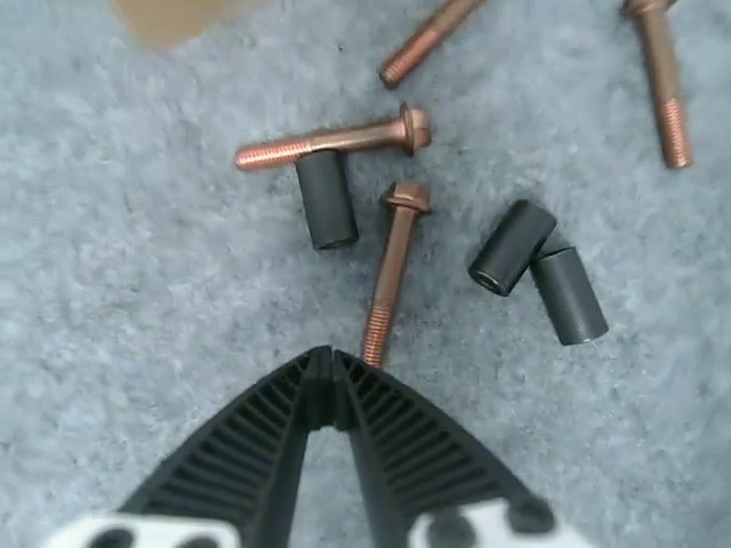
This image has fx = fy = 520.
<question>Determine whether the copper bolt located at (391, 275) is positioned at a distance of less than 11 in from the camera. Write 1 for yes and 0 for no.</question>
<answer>1</answer>
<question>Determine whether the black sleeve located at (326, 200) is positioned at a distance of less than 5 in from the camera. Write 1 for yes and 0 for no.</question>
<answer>0</answer>
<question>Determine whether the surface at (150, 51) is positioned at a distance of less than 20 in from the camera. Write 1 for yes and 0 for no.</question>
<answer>1</answer>
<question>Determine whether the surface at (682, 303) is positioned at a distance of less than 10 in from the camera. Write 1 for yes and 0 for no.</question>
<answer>1</answer>
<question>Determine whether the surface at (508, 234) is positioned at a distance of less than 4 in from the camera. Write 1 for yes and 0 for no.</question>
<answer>0</answer>
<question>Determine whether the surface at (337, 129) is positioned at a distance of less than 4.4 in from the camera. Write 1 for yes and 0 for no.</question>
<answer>0</answer>
